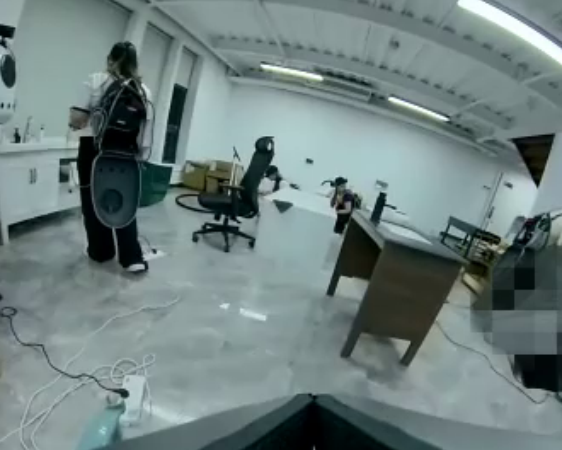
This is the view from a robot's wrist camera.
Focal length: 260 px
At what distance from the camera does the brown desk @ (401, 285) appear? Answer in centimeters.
Around 114.4 cm
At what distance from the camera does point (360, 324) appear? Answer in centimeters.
Around 121.3 cm
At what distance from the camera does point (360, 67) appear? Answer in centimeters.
Around 368.8 cm
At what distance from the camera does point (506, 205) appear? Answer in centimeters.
Around 436.0 cm
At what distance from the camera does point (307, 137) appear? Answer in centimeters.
Around 513.8 cm
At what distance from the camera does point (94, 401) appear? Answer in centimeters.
Around 72.7 cm
